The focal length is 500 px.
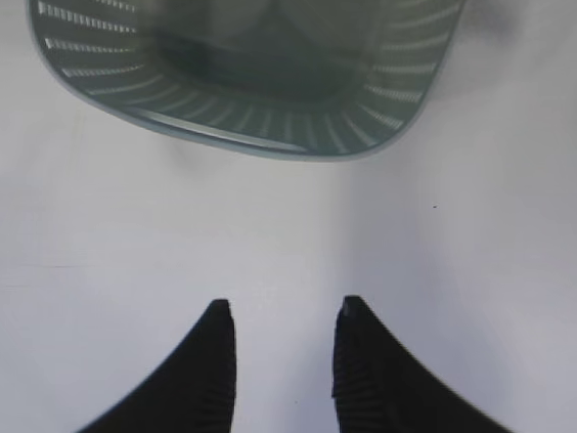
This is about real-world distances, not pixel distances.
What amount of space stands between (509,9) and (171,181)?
199 mm

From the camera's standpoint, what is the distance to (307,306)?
29.3 centimetres

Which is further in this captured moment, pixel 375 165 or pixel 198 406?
pixel 375 165

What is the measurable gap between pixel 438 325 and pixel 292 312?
0.085 metres

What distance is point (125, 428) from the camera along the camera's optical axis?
0.070 m

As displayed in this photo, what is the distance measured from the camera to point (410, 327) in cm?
29.5

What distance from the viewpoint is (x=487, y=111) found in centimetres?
26.8

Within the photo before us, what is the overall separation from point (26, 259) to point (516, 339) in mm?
286

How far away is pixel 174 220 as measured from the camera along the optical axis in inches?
11.15

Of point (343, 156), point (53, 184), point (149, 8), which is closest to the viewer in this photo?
point (343, 156)

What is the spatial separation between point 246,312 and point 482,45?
19.4 cm

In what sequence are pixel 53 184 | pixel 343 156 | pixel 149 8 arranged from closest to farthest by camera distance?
pixel 343 156 → pixel 149 8 → pixel 53 184

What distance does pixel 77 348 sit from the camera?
300 millimetres

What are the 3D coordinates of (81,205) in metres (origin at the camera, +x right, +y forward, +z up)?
(-0.116, 0.282, 0.006)

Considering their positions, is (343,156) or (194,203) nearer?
(343,156)

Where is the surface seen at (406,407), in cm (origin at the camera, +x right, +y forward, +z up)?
(1.7, 7.5, -2.8)

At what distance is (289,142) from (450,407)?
0.141m

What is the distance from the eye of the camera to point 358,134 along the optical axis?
21.3 cm

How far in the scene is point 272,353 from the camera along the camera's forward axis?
0.299m

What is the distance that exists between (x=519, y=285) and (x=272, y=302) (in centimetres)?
14.1

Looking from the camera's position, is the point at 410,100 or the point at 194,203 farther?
the point at 194,203

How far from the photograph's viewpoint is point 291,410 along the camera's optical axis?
307 millimetres

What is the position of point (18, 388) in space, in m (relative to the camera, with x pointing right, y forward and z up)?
(-0.162, 0.306, -0.103)
